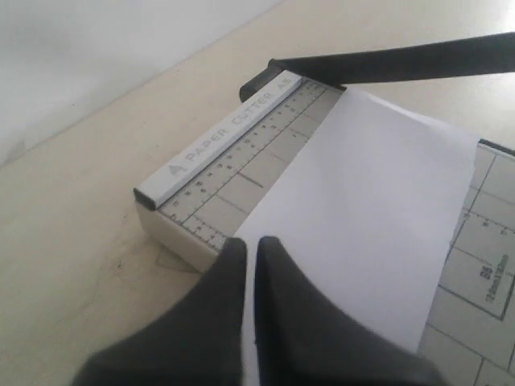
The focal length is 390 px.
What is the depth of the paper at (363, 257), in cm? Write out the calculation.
True size ≈ 10.8 cm
Endpoints: (245, 219), (438, 281)
Size in pixels = sqrt((438 - 245)^2 + (281 - 219)^2) = 203 px
Depth = focal length * true size / size in pixels = 390 * 10.8 / 203 = 20.7 cm
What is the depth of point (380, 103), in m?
0.309
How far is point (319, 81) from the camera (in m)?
0.329
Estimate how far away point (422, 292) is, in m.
0.201
